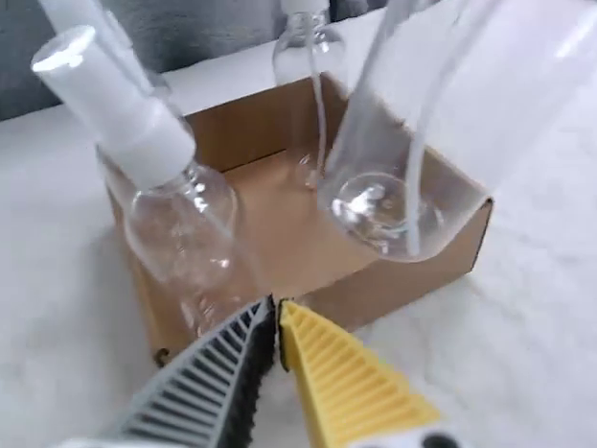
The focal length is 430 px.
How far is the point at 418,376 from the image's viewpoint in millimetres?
206

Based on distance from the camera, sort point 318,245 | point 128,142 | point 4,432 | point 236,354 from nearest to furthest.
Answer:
point 236,354 → point 128,142 → point 4,432 → point 318,245

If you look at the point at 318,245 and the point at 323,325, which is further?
the point at 318,245

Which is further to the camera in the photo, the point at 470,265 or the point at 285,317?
the point at 470,265

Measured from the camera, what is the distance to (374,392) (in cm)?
9.2

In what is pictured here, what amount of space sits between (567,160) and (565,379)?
0.16 meters

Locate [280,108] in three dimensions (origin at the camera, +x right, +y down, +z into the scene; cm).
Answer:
(-1.4, -8.6, 32.5)

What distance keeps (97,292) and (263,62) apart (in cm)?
30.2

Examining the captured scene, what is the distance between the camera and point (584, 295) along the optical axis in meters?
0.23

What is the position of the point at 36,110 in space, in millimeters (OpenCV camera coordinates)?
(-265, -115, 444)

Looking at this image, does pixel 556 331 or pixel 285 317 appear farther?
pixel 556 331

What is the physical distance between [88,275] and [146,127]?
149mm

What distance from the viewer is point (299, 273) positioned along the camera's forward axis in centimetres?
26.7

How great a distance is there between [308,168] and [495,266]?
0.15m

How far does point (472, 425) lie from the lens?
0.19 m

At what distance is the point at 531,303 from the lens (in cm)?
22.8

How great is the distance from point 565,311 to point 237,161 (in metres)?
0.24

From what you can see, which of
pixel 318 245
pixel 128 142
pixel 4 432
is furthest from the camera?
pixel 318 245

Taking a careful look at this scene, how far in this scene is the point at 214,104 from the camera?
411 millimetres

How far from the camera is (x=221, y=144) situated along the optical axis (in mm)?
327

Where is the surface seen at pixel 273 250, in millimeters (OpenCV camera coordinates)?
(-16, 17, 281)

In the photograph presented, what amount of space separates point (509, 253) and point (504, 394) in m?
0.08

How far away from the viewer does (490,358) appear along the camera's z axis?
0.21 metres
